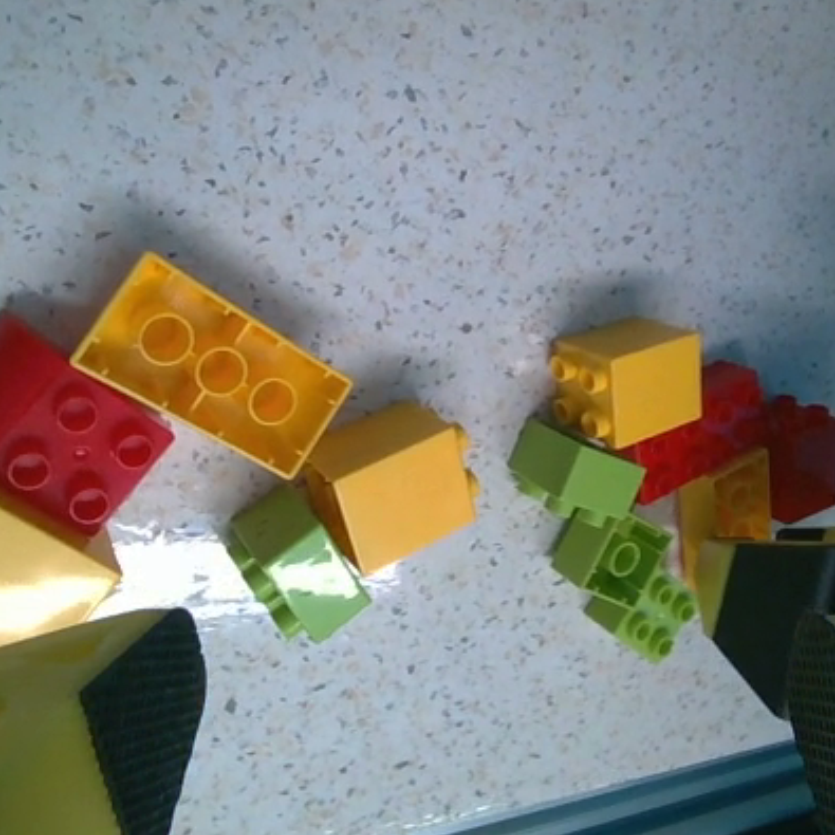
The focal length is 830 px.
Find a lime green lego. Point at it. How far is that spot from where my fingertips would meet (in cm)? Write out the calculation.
Where the fingertips would meet: pixel (495, 654), depth ~ 9.3 cm
Lime green lego: pixel (280, 544), depth ~ 21.8 cm
Ahead = object depth - fingertip depth = 21.8 - 9.3 = 12.5 cm
Right of the fingertips ~ -5.5 cm
Down from the fingertips ~ 1.7 cm
Total distance = sqrt(ahead**2 + right**2 + down**2) = sqrt(12.5**2 + (-5.5)**2 + 1.7**2) = 13.8 cm
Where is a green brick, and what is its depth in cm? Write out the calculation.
Location: (614, 559)
Edges: (592, 593), (630, 516)
Apparent size = sqrt((630 - 592)**2 + (593 - 516)**2) = 86 px
Physical size ~ 3.2 cm
Distance = focal length * physical size / apparent size = 830 * 3.2 / 86 = 30.9 cm
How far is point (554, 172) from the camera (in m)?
0.27
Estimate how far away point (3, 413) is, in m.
0.18
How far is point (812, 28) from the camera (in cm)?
32.0
